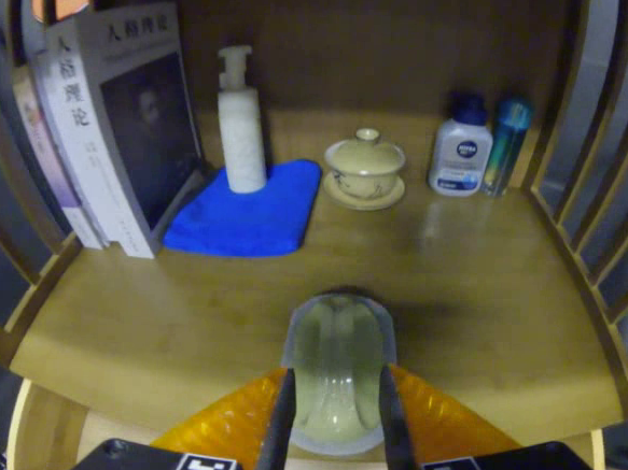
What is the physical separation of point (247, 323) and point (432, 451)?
8.04 inches

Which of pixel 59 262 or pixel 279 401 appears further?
pixel 59 262

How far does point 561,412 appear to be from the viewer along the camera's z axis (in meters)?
0.170

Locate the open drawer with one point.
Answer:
(51, 444)

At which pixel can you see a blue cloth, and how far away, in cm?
(249, 213), 34.5 cm

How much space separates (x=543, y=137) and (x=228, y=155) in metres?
0.364

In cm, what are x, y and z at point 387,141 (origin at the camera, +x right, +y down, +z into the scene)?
(8.3, -12.4, 38.1)

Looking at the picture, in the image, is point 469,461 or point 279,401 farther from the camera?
point 279,401

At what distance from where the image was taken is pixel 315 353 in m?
0.182

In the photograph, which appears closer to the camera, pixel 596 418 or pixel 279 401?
pixel 279 401

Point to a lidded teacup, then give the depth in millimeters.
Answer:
[365, 168], 326 millimeters

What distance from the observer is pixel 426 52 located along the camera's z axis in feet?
0.968

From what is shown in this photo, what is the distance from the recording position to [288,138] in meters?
0.392

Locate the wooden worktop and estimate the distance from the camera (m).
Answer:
(469,296), 0.270 m

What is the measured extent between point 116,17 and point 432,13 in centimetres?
29.3

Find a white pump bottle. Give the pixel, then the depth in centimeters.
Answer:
(242, 125), 33.7 centimeters

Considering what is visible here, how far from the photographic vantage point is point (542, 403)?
0.180 m

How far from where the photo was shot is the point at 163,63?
28.2cm

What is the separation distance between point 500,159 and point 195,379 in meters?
0.398

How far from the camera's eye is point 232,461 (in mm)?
69

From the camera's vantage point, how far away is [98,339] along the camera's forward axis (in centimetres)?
24.3

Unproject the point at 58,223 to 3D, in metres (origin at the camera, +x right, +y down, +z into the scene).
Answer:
(-0.281, -0.015, 0.301)
